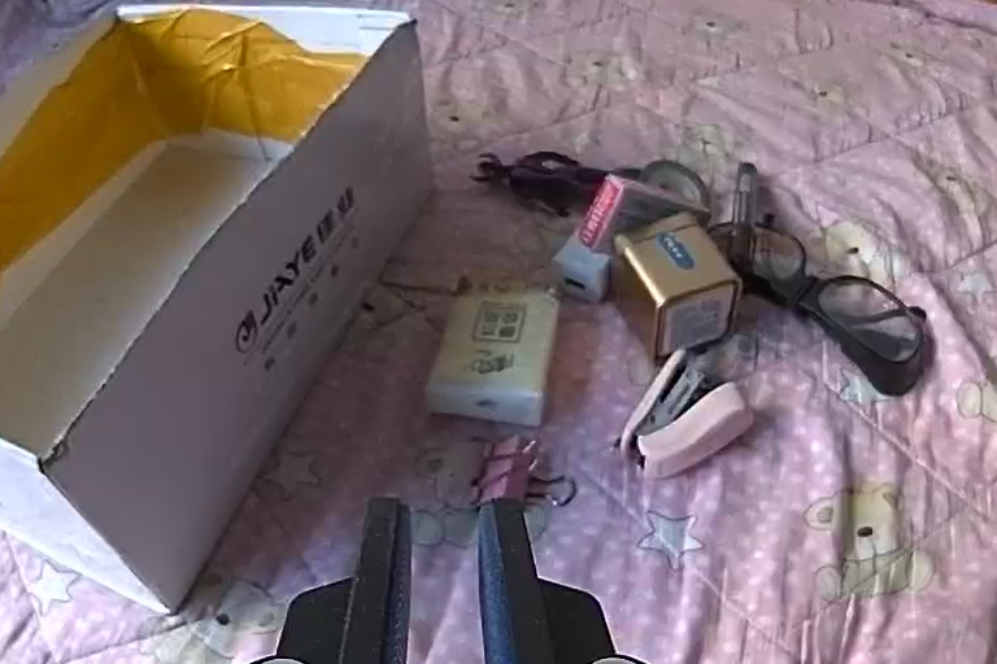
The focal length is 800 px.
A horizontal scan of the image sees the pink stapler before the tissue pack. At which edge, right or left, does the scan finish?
left
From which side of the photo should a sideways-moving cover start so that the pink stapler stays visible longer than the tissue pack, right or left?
left
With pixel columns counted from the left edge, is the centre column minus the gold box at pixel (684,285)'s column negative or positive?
negative
